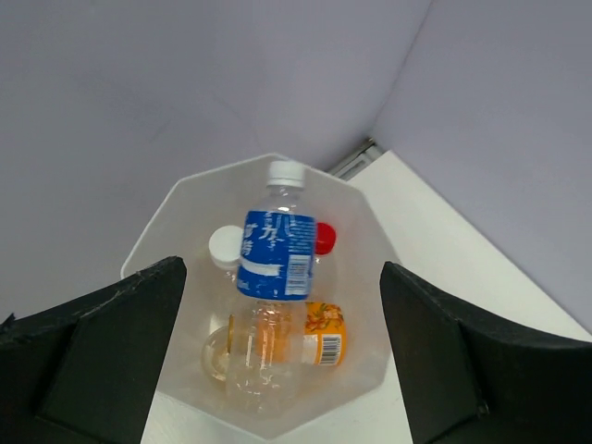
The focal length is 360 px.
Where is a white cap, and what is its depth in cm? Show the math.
Pixel: (224, 244)
Endpoints: (221, 268), (227, 226)
Span in pixels = √((227 - 221)² + (268 - 226)²) = 42 px
Actual span ≈ 4.2 cm
Distance from the camera = focal length × actual span / span in pixels = 360 × 4.2 / 42 = 36.0 cm
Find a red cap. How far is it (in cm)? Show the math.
Pixel: (324, 239)
Endpoints: (326, 223), (326, 254)
Span in pixels = 254 - 223 = 31 px
Actual span ≈ 3.4 cm
Distance from the camera = focal length × actual span / span in pixels = 360 × 3.4 / 31 = 39.5 cm
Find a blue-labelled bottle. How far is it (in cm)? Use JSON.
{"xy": [276, 254], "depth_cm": 27.1}
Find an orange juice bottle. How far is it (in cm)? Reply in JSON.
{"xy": [319, 336], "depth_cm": 32.2}
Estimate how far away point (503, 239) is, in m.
0.614
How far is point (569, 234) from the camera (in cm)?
51.8
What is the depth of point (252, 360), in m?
0.278
